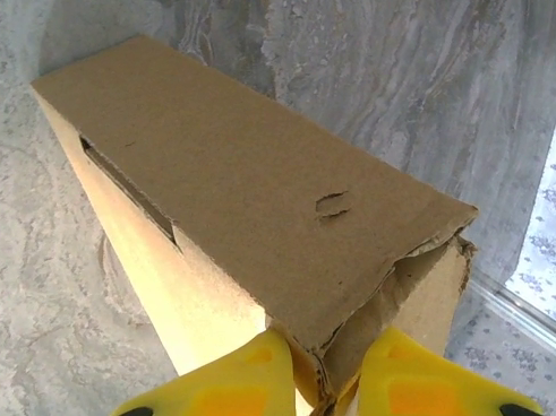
- For the surface at (445, 8) and the surface at (436, 223), which is farther from the camera?
= surface at (445, 8)
- Judging by depth only, is the surface at (546, 217) nearer to the viewer than the surface at (455, 54)? Answer yes or no.
= no
- Find the distance between the surface at (403, 263) and the camera. I need it in millimetres.
= 95
- How far away does the surface at (524, 374) sit from the point where this was shot? I need it in millimetres.
= 787
- How much distance separates the camera from the surface at (126, 235)? I need it in millimetres.
= 174
